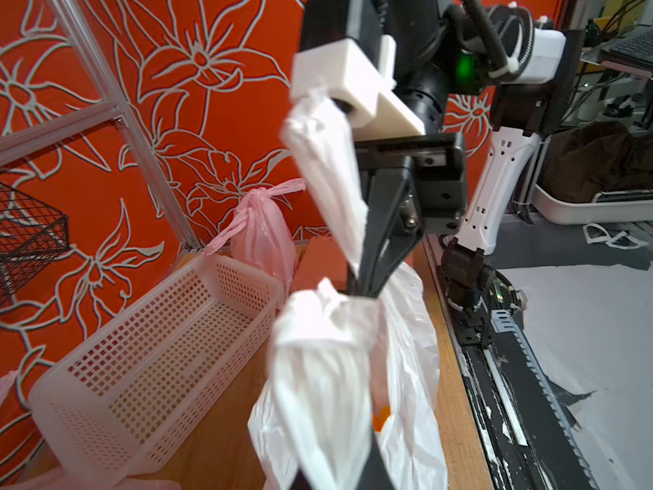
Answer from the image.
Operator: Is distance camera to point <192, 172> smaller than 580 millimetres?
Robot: Nope
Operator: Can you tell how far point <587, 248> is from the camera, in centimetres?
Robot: 61.7 centimetres
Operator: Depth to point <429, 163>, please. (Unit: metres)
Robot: 0.183 metres
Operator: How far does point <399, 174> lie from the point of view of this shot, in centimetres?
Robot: 16.6 centimetres
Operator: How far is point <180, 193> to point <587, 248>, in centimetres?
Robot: 109.2 centimetres
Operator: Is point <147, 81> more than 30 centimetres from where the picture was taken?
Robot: Yep
